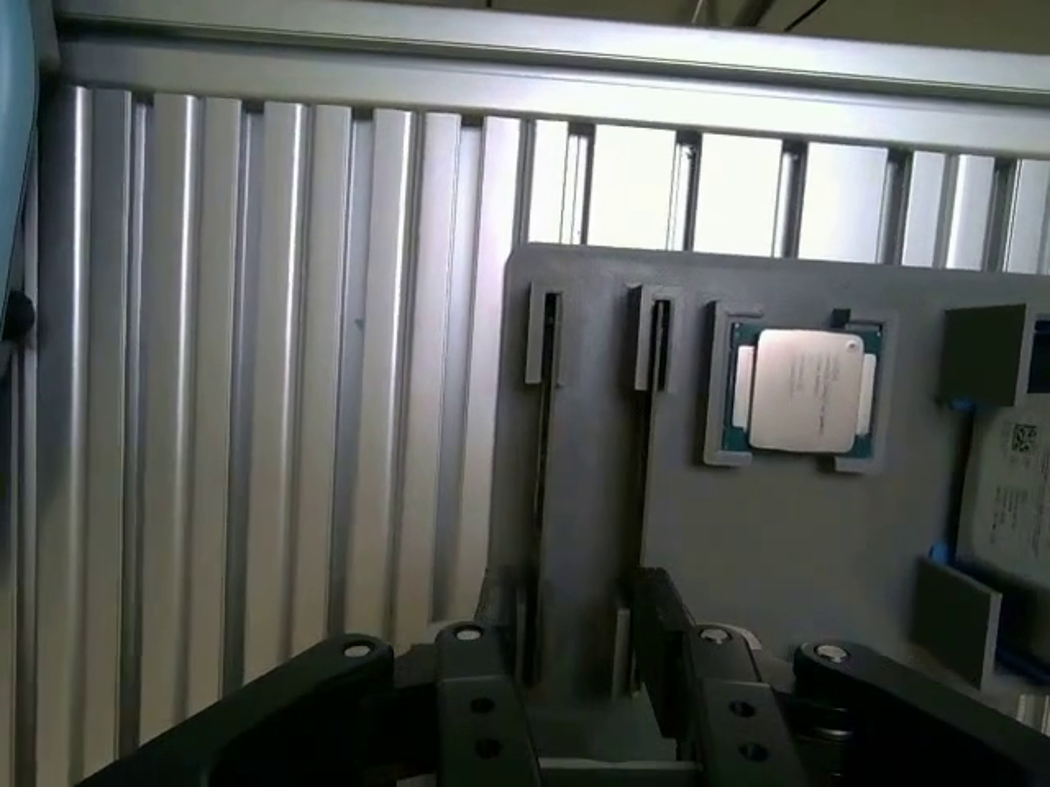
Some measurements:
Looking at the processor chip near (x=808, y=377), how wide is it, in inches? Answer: ~1.5 inches.
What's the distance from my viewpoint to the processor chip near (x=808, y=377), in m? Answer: ~0.223 meters.
